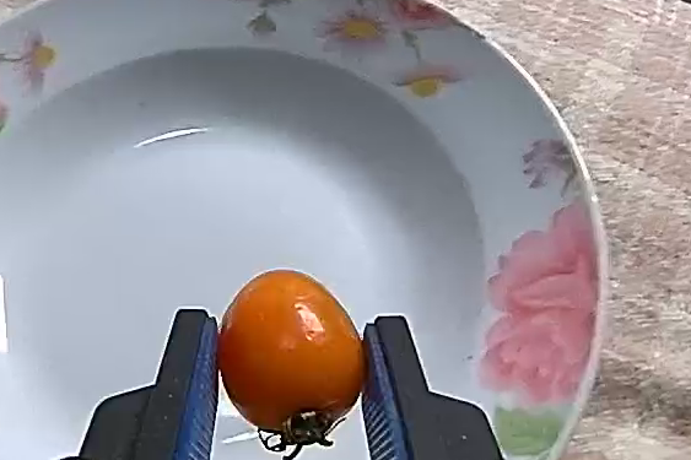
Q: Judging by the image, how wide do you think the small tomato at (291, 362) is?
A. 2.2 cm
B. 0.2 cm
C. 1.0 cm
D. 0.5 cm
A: A.
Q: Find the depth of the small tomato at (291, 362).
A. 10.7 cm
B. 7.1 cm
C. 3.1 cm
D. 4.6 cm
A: A.
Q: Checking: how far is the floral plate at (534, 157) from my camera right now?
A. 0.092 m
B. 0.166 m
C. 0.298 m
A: B.
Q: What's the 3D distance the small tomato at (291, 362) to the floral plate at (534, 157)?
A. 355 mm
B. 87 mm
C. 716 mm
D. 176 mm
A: B.
